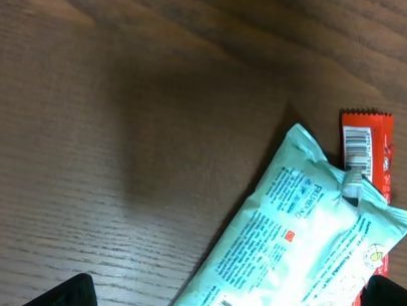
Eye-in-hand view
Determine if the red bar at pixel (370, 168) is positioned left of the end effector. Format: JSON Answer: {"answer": false}
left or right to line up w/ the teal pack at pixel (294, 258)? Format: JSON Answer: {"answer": "right"}
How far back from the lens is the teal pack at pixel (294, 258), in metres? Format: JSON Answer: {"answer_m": 0.163}
